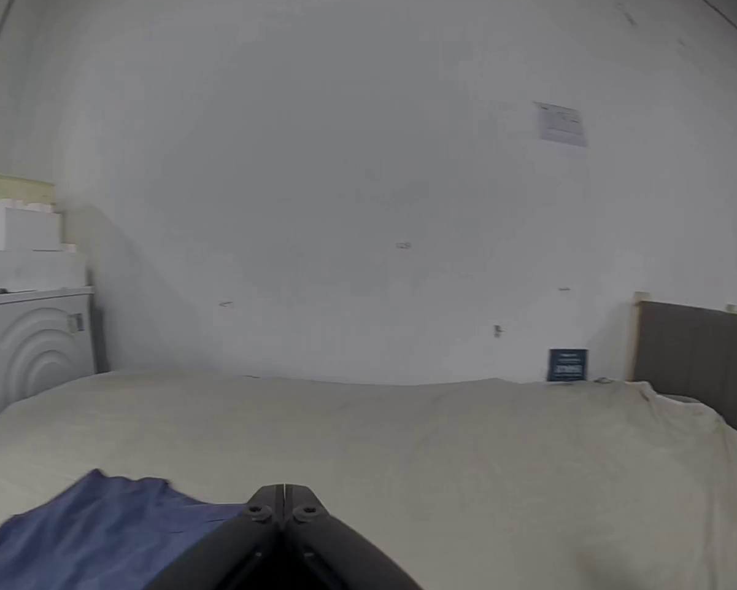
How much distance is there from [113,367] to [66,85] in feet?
5.242

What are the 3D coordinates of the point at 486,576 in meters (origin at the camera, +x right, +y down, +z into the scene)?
(0.164, 0.319, 0.312)

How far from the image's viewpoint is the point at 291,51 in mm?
1173

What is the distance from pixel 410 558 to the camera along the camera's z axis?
0.345 meters

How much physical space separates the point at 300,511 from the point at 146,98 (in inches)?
67.96

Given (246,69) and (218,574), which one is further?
(246,69)

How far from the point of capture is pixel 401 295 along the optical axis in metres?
1.206

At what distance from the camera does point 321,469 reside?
1.800 ft

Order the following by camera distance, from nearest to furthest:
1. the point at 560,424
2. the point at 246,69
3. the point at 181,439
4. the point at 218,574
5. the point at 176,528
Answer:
the point at 218,574
the point at 176,528
the point at 181,439
the point at 560,424
the point at 246,69

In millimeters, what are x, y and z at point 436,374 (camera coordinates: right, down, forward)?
(248, 274, 1208)

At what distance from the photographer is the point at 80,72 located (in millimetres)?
1171

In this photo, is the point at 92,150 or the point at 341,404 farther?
the point at 92,150

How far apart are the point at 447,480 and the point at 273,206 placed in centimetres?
103.4

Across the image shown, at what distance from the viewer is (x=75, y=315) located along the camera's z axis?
1000 mm

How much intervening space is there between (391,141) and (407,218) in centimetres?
28.5

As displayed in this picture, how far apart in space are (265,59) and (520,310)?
1.355 m

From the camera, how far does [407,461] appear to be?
1.947ft

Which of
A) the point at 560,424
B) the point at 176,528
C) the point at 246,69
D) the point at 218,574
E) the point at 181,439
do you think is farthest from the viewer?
the point at 246,69

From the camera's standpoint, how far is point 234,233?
1204 millimetres

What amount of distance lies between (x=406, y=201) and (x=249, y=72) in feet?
2.671

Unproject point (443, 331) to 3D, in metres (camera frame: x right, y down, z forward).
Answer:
(0.266, 0.120, 1.206)

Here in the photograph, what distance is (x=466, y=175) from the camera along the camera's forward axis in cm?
119.1

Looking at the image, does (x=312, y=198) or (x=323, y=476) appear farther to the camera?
(x=312, y=198)
